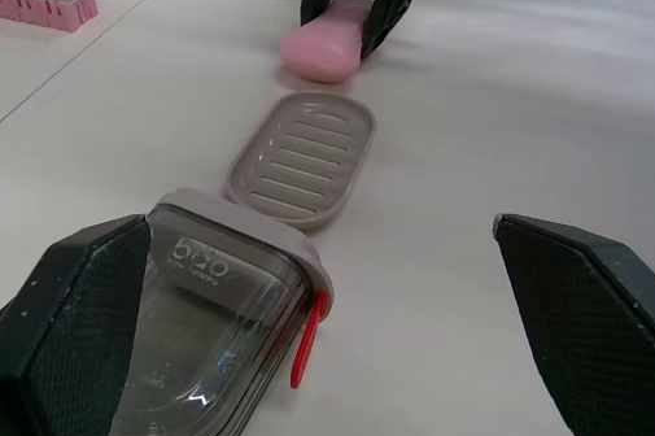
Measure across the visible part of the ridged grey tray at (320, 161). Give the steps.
Real span ≈ 6.1 cm
Edge pixels: (253, 134), (357, 177)
Span in the image = √((357 - 253)² + (177 - 134)²) = 113 px
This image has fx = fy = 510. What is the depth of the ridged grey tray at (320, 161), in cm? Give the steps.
Distance from the camera = focal length · real span / span in the image = 510 · 6.1 / 113 = 27.5 cm
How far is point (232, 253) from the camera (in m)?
0.18
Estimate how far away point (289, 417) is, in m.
0.18
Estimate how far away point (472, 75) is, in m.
0.33
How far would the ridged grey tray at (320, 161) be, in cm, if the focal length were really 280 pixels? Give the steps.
Distance from the camera = focal length · real span / span in the image = 280 · 6.1 / 113 = 15.1 cm
